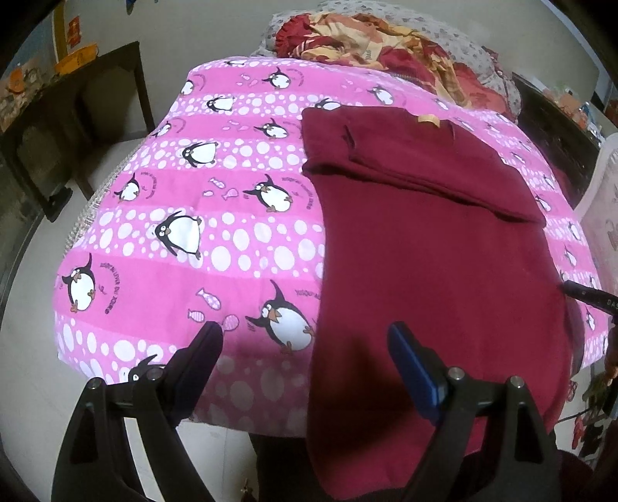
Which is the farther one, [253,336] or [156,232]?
[156,232]

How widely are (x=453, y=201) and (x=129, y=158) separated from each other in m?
0.476

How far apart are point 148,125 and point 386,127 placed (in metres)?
1.847

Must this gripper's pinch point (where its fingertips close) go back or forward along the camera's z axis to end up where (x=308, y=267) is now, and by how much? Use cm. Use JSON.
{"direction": "forward", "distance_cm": 7.8}

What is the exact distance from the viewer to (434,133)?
32.2cm

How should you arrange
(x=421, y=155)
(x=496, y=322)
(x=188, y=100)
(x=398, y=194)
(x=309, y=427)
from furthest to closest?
(x=188, y=100), (x=421, y=155), (x=398, y=194), (x=496, y=322), (x=309, y=427)

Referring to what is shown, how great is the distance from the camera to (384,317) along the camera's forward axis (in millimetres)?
175

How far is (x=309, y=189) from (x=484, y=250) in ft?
0.727

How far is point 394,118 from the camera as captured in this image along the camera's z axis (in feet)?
1.075

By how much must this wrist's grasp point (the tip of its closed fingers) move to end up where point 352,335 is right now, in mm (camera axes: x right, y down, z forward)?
(35, 22, 37)

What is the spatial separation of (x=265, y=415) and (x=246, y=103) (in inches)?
16.99

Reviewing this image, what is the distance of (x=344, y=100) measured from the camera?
1.135 ft

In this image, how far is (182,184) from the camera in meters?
0.244

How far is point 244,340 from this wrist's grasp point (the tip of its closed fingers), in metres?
0.068

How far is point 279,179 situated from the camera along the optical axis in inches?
10.40

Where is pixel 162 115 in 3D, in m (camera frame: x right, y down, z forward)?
(-1.061, -1.068, 1.289)

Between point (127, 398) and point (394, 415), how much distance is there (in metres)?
0.161

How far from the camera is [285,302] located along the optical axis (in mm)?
191

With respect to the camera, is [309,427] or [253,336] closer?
[309,427]

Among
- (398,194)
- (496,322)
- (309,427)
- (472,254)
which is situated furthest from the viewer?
(398,194)

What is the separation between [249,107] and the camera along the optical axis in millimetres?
333

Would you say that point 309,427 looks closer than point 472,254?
Yes

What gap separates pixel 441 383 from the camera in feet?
0.209

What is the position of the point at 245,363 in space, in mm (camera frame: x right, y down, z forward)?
(-45, 78, 160)

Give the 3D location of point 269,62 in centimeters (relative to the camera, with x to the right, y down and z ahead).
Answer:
(-7.1, -38.3, 34.2)

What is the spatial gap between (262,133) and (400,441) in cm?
38.8

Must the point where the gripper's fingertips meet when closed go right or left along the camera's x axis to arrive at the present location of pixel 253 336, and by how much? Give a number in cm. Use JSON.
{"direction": "left", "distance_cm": 4.0}
